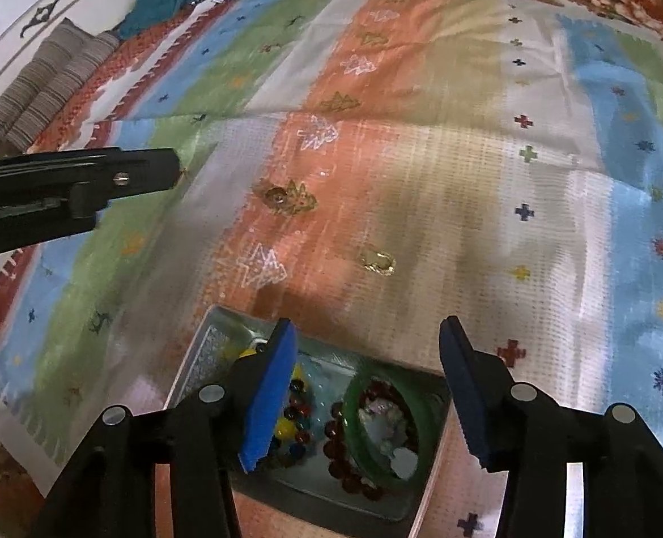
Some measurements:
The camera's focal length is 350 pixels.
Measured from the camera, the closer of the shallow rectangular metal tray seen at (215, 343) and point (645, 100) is the shallow rectangular metal tray seen at (215, 343).
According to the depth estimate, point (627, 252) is 206 millimeters from the camera.
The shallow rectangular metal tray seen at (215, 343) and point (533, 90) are 380 millimeters apart.
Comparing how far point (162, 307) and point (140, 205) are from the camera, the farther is point (140, 205).
